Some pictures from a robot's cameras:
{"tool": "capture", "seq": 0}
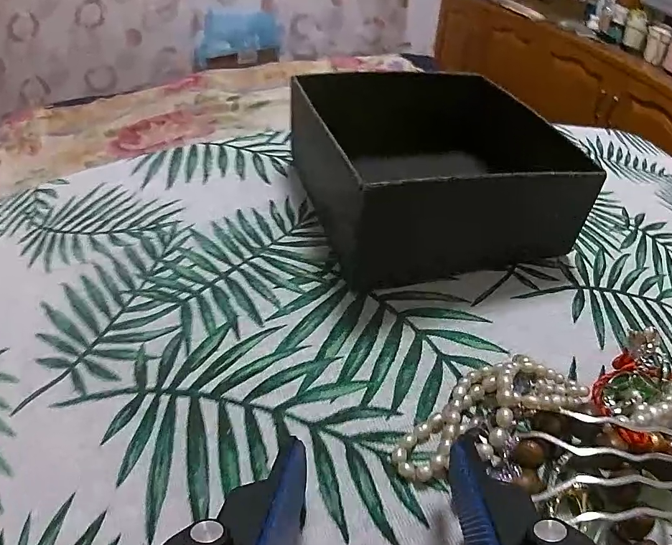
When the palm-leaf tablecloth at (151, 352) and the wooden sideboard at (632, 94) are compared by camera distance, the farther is the wooden sideboard.
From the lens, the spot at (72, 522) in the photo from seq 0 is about 114 mm away.
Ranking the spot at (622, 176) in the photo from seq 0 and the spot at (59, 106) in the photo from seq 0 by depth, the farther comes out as the spot at (59, 106) in the photo from seq 0.
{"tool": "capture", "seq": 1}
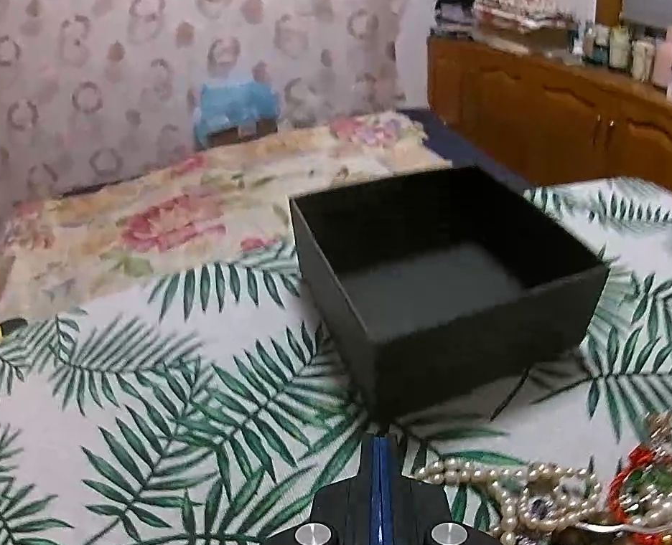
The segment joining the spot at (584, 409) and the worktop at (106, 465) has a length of 241 mm.
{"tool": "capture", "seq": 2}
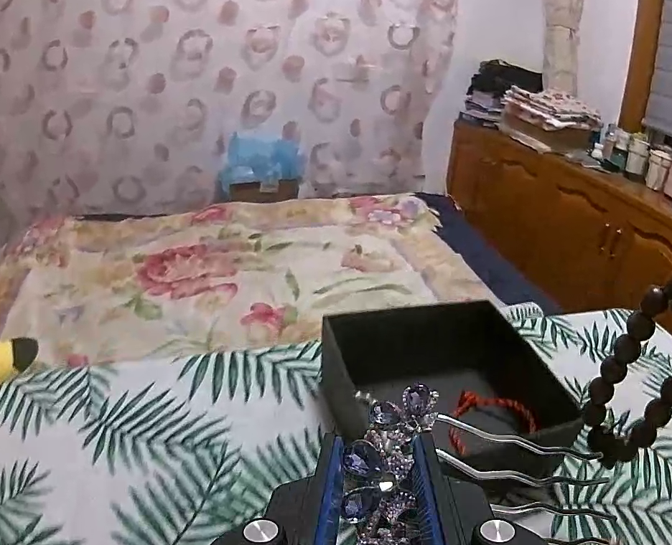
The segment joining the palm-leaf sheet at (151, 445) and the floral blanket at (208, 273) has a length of 822 mm.
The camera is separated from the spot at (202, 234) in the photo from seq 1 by 941 mm.
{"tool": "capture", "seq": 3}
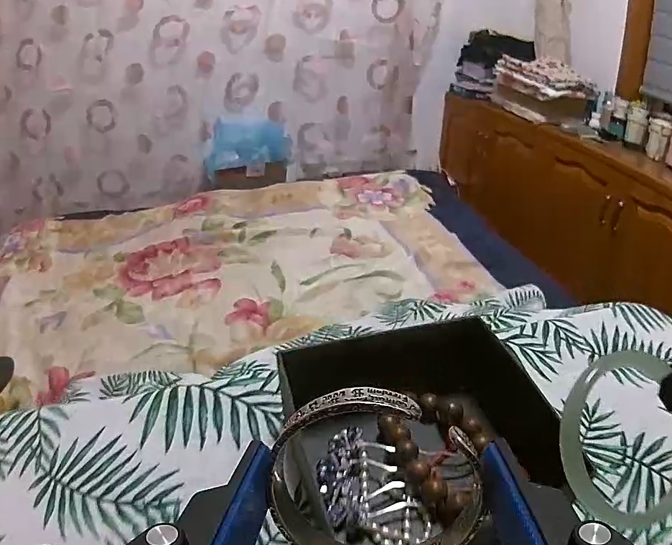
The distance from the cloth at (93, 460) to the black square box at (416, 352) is 216 mm.
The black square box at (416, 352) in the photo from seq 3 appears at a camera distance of 258 mm.
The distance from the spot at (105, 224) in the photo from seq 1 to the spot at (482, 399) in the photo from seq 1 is 1128 mm.
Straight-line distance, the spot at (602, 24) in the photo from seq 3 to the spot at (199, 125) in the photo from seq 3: 1832 mm.
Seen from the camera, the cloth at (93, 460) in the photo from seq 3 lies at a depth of 231 mm.
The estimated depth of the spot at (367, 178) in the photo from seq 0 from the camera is 261 mm.
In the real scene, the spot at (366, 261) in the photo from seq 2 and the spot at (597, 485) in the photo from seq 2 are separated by 918 mm, point to point.
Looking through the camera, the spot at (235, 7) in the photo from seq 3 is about 1620 mm away.
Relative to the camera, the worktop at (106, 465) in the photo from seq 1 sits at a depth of 183 mm.
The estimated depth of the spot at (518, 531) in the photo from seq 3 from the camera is 75 mm.
